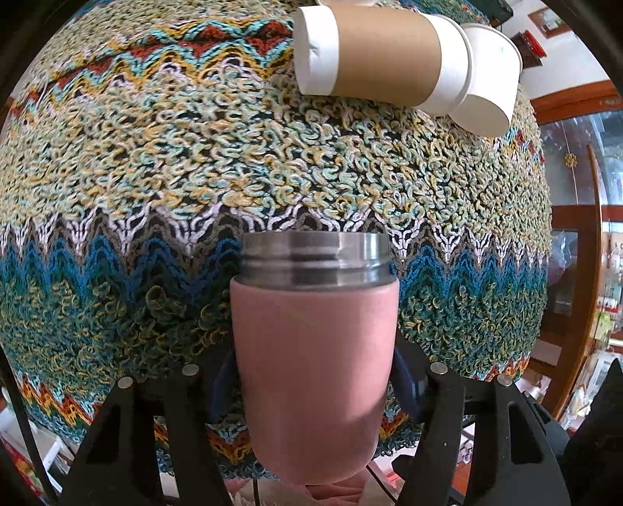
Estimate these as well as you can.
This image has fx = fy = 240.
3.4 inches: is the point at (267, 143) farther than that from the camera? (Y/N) Y
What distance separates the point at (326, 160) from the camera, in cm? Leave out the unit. 12.3
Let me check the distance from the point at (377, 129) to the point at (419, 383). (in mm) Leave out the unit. 136
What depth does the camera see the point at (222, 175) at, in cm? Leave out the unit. 10.9
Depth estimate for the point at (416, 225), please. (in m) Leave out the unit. 0.143
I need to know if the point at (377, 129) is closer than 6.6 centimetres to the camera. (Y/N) N
